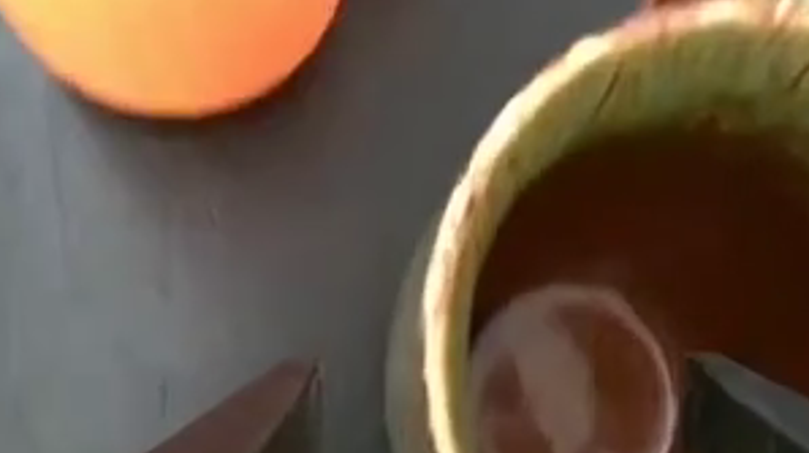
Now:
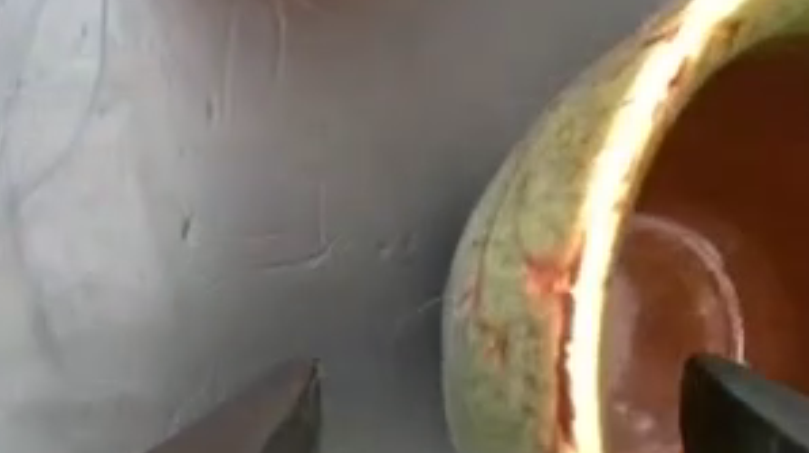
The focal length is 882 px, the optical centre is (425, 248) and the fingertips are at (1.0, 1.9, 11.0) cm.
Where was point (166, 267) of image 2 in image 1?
[149, 422]
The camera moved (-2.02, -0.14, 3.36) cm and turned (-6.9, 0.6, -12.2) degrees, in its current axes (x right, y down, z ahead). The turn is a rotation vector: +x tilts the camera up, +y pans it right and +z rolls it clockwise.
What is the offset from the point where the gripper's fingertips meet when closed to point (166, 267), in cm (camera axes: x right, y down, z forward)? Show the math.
Same point in image 1: (149, 422)
Lens distortion: small
With the camera's turn undone = (149, 422) rotated by (6.9, -0.6, 12.2) degrees = (123, 253)
Disparity in x = 123 - 166 = -43 px
Pixels from centre = 123 - 425 = -302 px
Depth = (focal length * move right - pixels from centre * move ahead) / disparity = (882 * (-2.02) - (-302) * 3.36) / (-43) = (-1781.64 - (-1014.72)) / (-43) = -766.92 / (-43) = 17.8 cm
Right of the camera = (x - centre x) * depth / focal length = (166 - 425) * 17.8 / 882 = -5.2 cm
Down from the camera = (y - centre y) * depth / focal length = (267 - 248) * 17.8 / 882 = 0.4 cm
From the fingertips = (right, down, depth) - fingertips = (-5.2, 0.4, 17.8) - (1.0, 1.9, 11.0) = (-6.2, -1.5, 6.8) cm
Would closing now pinch that exact spot? no
